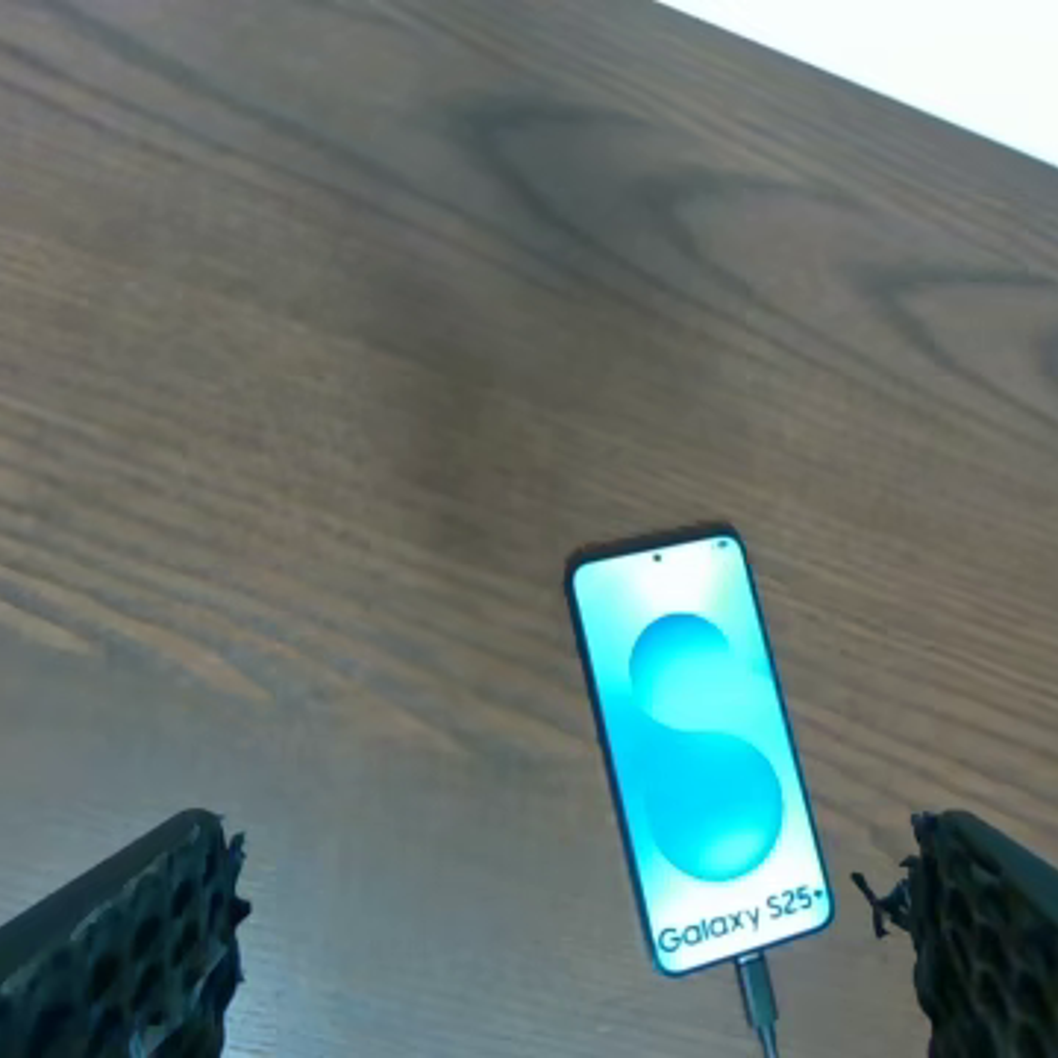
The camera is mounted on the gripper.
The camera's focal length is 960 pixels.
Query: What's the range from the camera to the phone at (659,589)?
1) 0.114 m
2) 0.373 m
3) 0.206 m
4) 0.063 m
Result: 2
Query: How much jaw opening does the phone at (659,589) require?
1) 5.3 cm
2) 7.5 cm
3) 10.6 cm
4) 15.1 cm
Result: 2
